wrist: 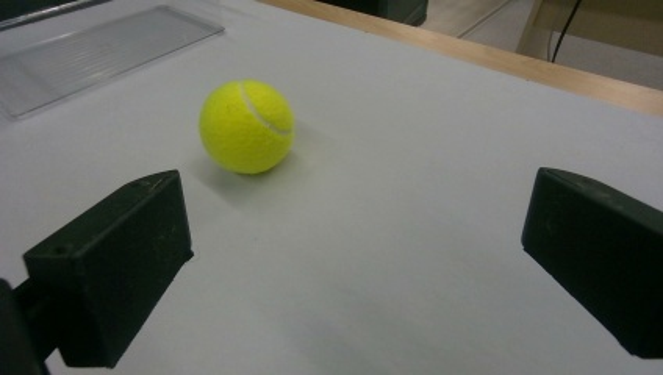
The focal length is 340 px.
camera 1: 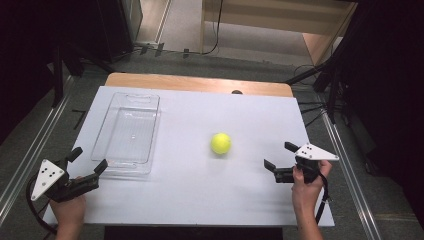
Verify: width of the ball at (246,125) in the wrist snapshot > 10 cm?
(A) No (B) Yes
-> A
